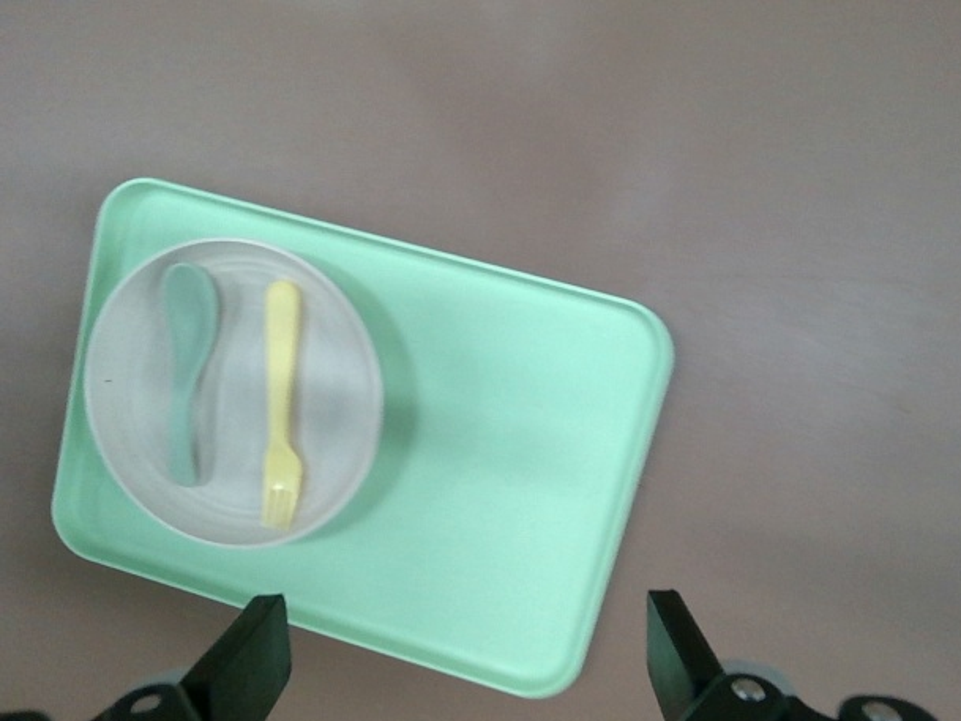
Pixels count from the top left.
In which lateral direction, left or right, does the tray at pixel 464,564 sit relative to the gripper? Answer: left
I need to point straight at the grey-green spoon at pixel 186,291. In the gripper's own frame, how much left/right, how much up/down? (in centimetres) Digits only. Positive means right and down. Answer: -18.8, -9.0
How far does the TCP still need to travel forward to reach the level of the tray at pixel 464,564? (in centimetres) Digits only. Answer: 22.9
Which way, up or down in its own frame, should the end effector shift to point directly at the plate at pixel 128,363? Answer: up
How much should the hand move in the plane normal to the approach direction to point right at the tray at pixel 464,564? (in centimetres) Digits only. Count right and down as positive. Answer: -1.6, 8.7
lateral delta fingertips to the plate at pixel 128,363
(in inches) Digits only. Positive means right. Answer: -9.3
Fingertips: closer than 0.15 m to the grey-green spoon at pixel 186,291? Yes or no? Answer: No.
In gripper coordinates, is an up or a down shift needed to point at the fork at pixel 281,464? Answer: down
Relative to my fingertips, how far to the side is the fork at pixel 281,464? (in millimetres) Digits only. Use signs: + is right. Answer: -136
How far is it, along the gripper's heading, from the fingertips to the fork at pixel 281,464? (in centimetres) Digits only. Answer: 23.6
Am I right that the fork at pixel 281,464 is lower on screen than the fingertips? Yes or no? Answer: No.
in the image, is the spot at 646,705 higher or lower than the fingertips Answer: Lower.
